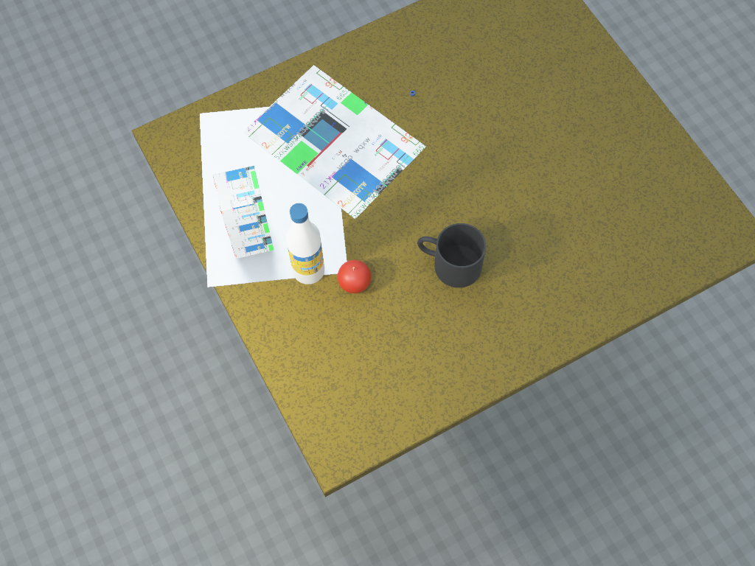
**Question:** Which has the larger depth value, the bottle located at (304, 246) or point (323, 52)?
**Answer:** point (323, 52)

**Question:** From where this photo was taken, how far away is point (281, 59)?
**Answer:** ~298 centimetres

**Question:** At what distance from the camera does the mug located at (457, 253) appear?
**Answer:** ~192 centimetres

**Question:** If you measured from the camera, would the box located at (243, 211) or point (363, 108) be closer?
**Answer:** the box located at (243, 211)

